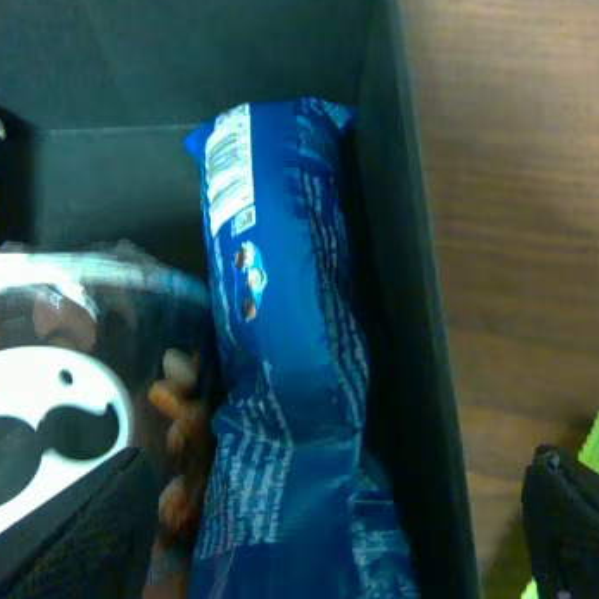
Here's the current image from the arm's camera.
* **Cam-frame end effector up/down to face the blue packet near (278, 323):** up
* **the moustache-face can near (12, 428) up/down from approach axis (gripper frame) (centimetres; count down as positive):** -0.3
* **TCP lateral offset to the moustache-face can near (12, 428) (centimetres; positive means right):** -6.0
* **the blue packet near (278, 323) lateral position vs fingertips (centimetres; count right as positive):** -1.2
